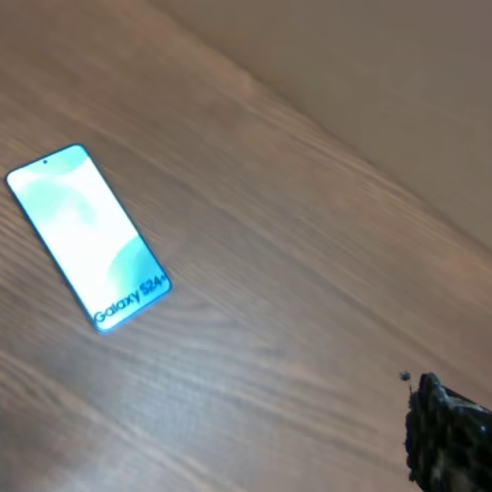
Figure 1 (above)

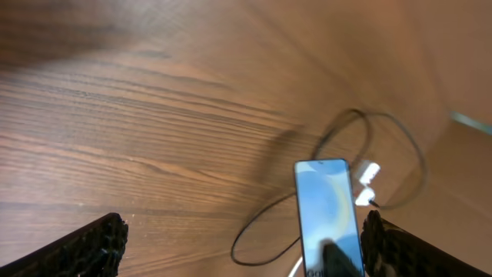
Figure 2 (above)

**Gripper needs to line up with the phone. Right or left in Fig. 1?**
left

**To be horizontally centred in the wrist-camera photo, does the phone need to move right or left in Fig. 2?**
left

